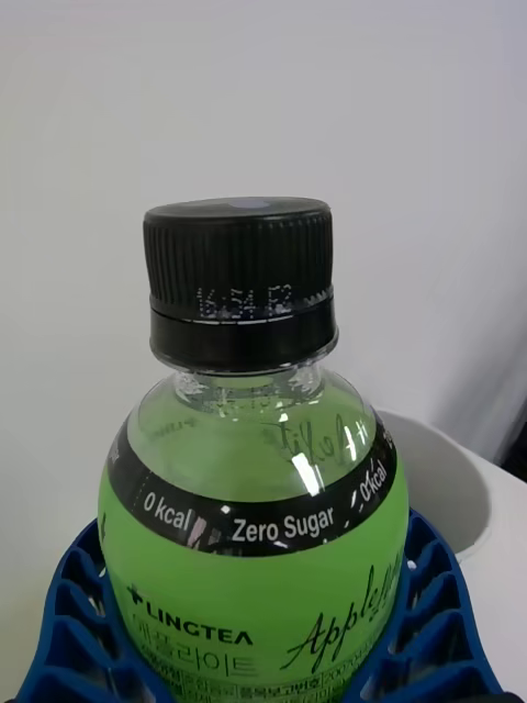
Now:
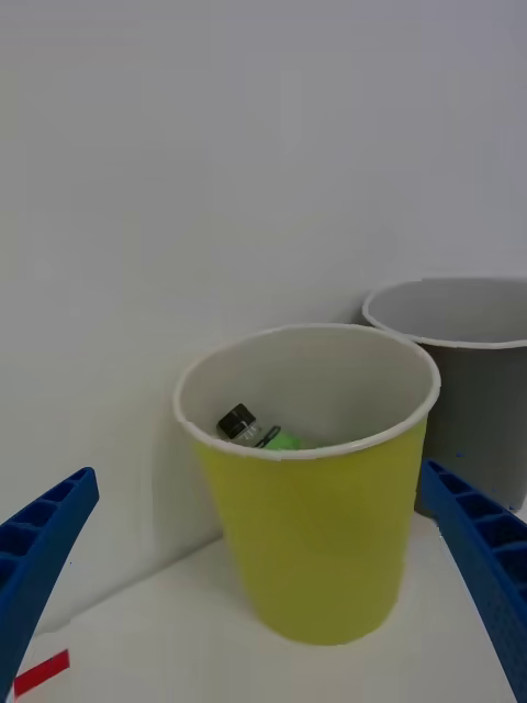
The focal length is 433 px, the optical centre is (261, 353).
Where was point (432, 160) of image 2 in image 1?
[362, 298]
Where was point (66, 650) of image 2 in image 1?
out of view
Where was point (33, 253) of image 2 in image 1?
out of view
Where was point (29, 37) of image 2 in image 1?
out of view
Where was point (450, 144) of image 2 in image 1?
[381, 280]
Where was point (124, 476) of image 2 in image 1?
out of view
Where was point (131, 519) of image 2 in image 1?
out of view
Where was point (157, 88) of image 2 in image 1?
[50, 259]
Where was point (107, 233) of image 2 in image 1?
out of view
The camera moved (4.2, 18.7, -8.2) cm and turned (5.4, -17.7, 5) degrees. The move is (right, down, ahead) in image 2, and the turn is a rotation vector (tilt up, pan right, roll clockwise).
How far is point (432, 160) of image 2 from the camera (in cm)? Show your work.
In image 1: (362, 298)
Lens distortion: small
Corrected for the turn = (362, 298) rotated by (-5.4, 17.7, -5) degrees = (513, 319)
Parallax in y = 319 − 160 = 159 px
Pixels from centre = 319 − 353 = -34 px
Depth = (focal length × move down − pixels from centre × move ahead) / parallax = (433 × 18.7 − (-34) × (-8.2)) / 159 = (8097.1 − 278.8) / 159 = 7818.3 / 159 = 49.2 cm
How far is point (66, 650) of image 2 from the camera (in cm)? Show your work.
In image 1: out of view, so can't triangulate
Depth ≈ 39.7 cm
